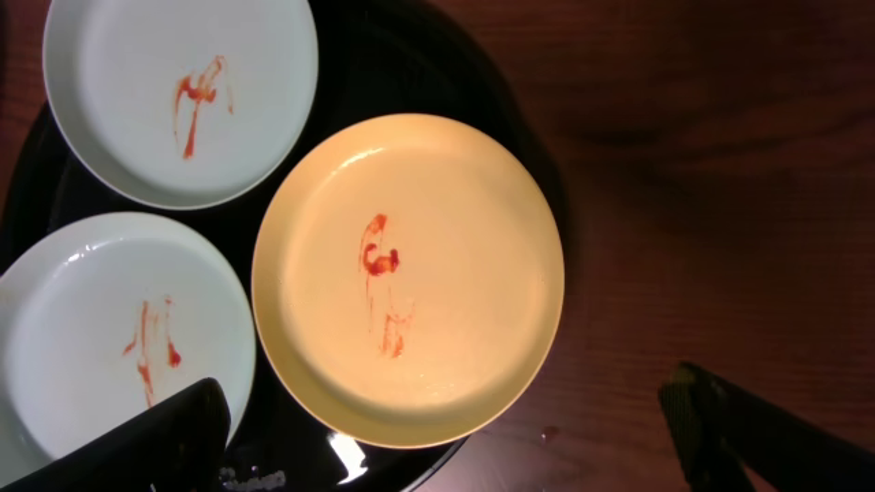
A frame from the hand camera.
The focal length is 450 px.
Query: I need the width of the yellow plate.
Result: 181 mm
Query: Depth reading at the small tray?
Result: 284 mm
